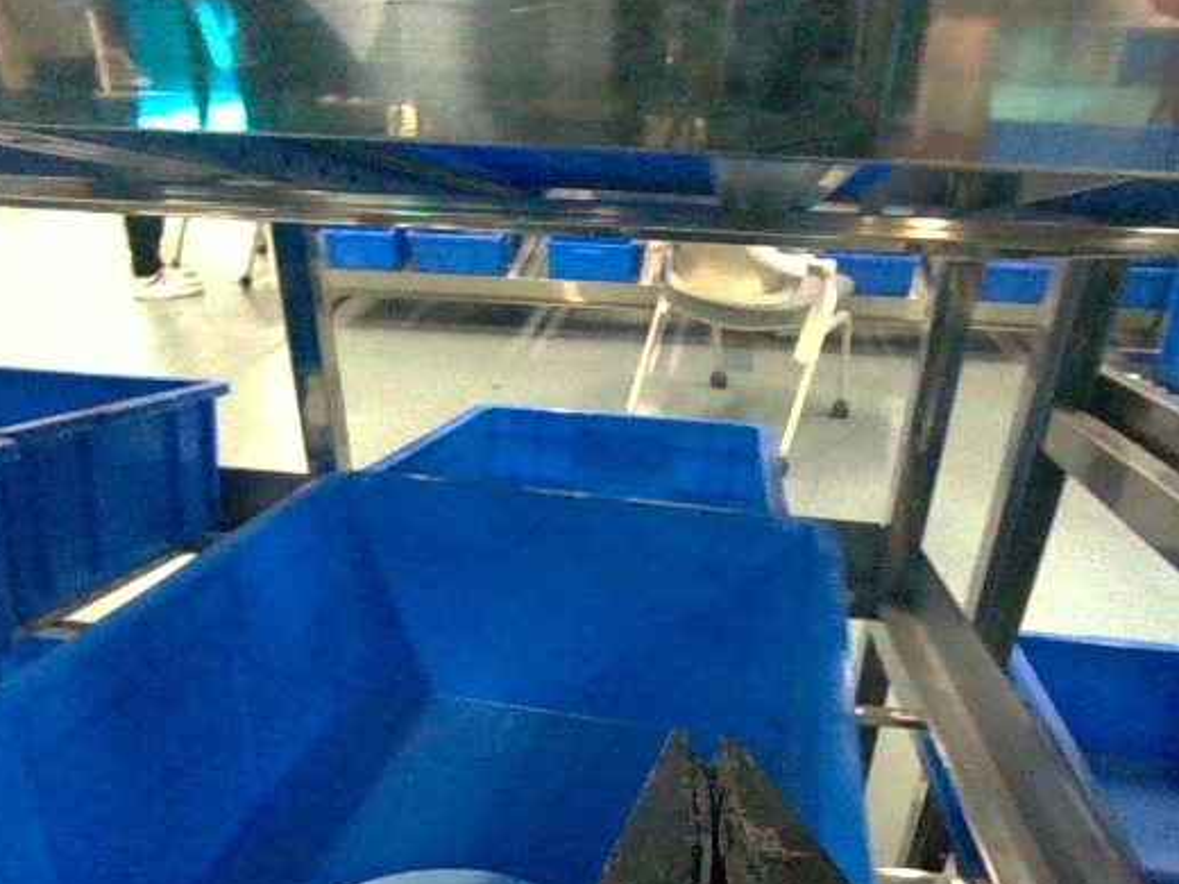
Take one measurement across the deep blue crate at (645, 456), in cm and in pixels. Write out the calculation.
Actual size ≈ 33.4 cm
Endpoints: (426, 435), (778, 470)
Size in the image = sqrt((778 - 426)^2 + (470 - 435)^2) = 354 px
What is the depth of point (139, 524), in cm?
96.1
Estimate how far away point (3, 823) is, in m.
0.34
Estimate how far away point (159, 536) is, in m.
1.00
